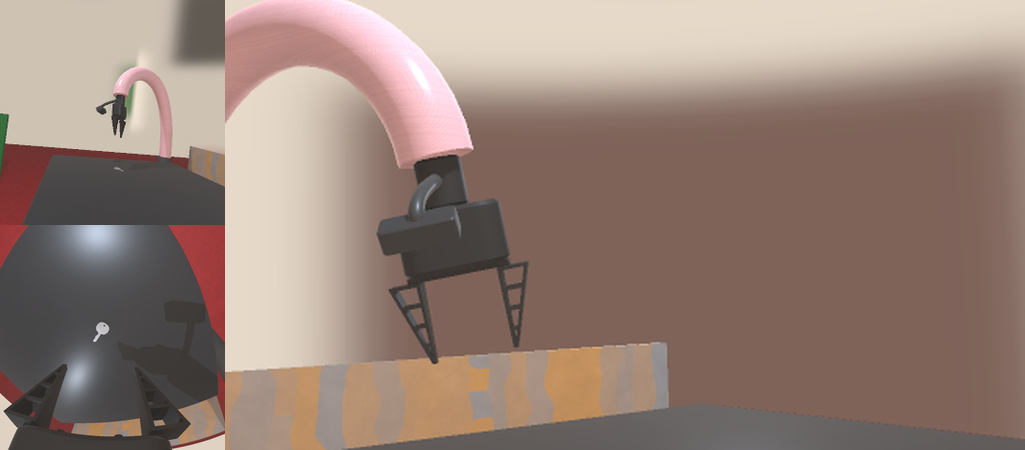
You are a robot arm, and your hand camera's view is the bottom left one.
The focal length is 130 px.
(1) How far forward must the end effector still travel before its fingertips draw even with the key? Answer in cm.
Solution: 14.4 cm
